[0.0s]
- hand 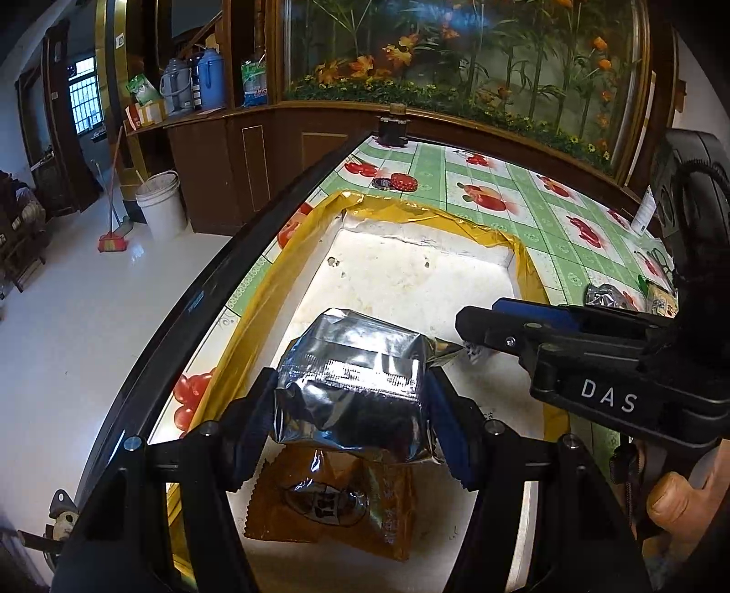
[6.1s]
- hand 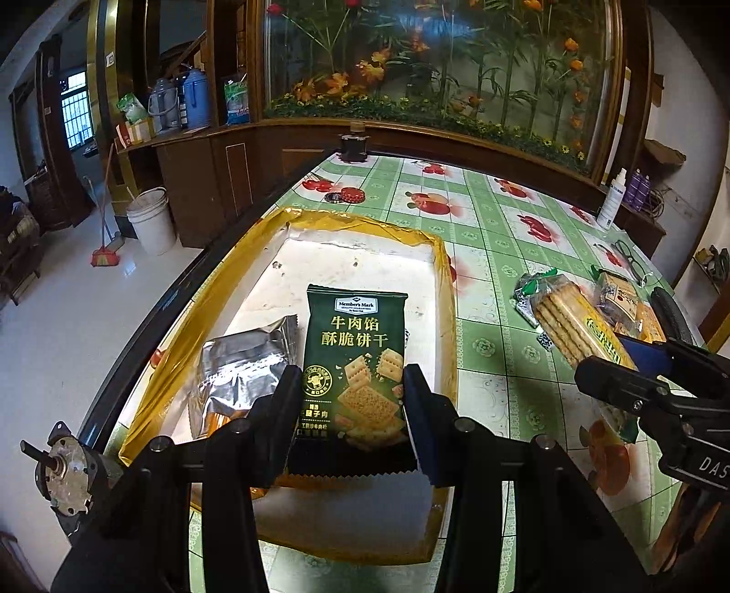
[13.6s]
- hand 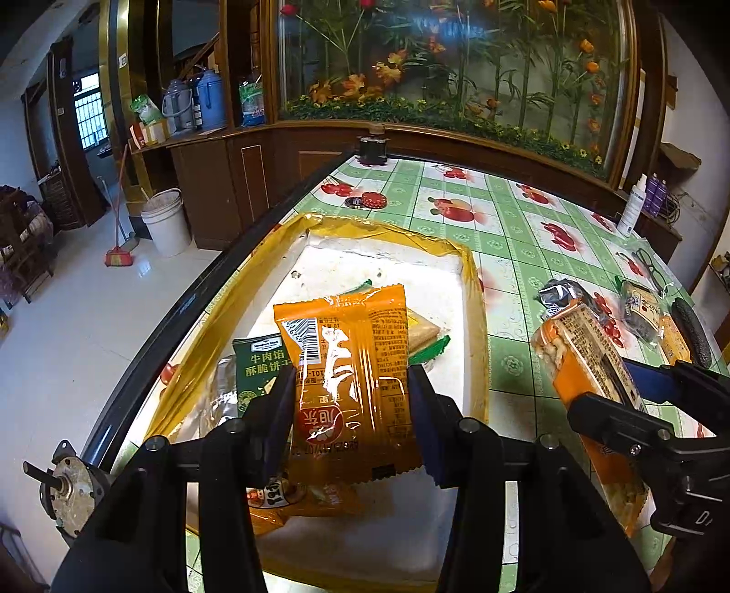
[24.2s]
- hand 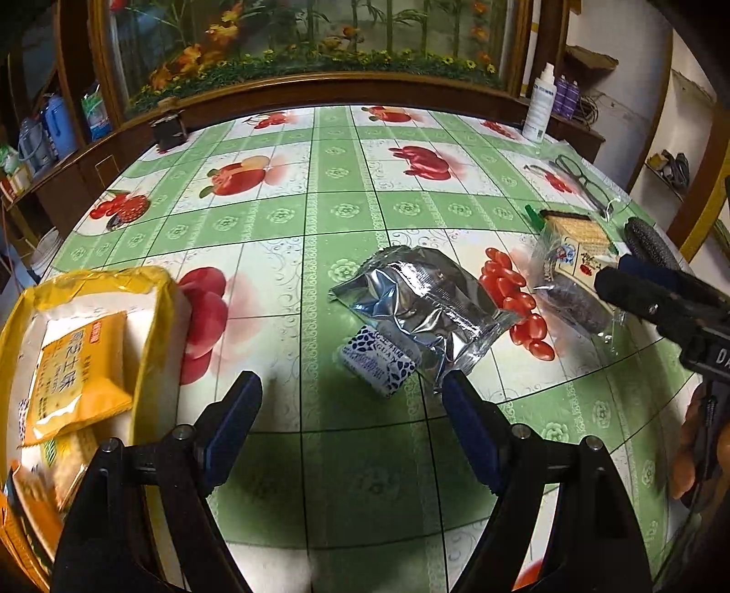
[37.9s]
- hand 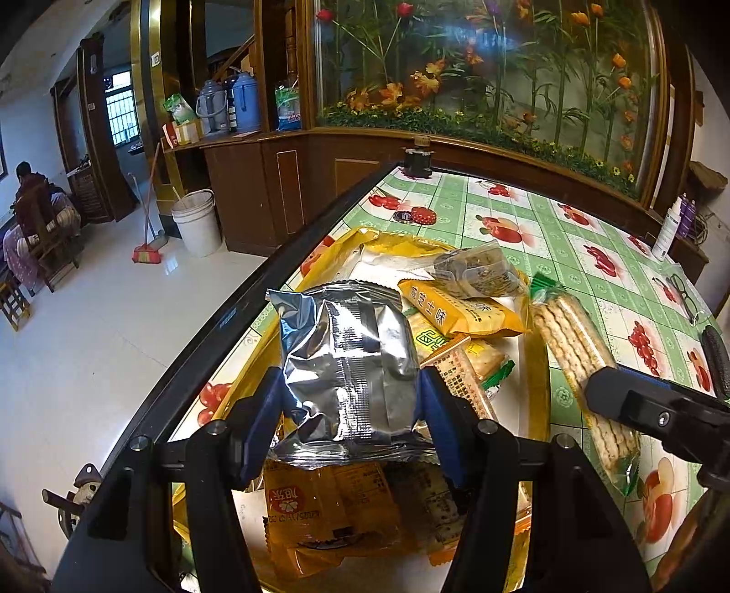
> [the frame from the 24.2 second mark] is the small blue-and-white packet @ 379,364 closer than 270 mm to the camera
Yep
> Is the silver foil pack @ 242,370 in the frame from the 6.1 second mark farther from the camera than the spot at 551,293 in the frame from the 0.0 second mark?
Nope
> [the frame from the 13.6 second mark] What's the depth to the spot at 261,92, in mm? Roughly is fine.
About 1058 mm
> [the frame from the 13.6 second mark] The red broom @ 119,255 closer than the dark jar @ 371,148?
Nope
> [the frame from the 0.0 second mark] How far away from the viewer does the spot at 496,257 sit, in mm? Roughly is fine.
About 246 mm
